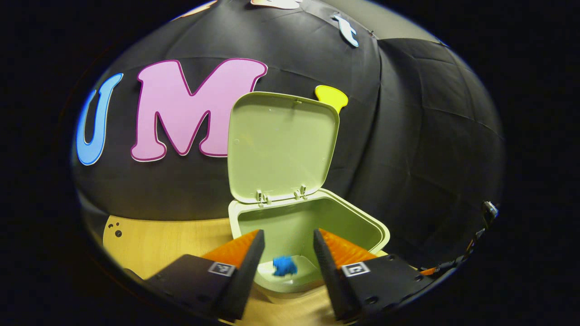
Prompt: Along the optical axis, what's the offset from pixel <230, 261> to pixel <231, 115>? Answer in inches.
Response: It's 3.9 in deeper.

Prompt: Along the optical axis, what's the offset from pixel <289, 148> to pixel <196, 188>? Answer in inches.
Response: It's 4.9 in deeper.

Prompt: distance camera pixel <271, 144>
Answer in inches.
Response: 8.7 in, roughly.

Prompt: Compute the depth of pixel <308, 99> in camera coordinates. Answer in inches.
Response: Roughly 8.3 in.

Prompt: How far off is pixel <283, 162> from whoever took this picture? Answer in inches.
Response: Approximately 9.6 in.

Prompt: Taking depth into account, what's the distance between pixel <289, 148> and pixel <196, 188>? Answer in inches.
Response: Estimated: 12.5 in.

